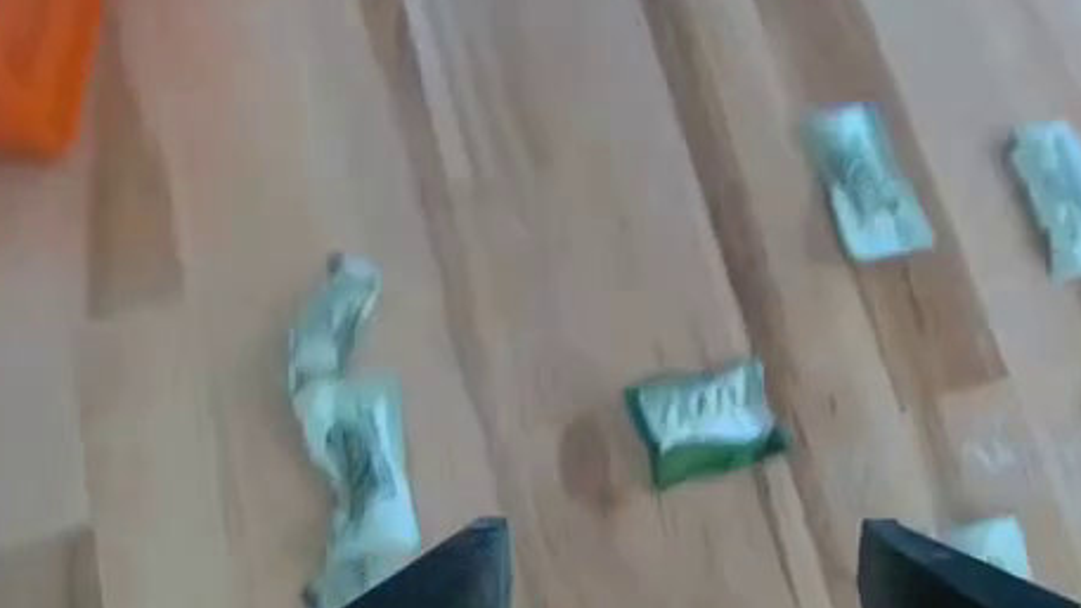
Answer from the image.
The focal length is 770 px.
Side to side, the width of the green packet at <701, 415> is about 45mm.
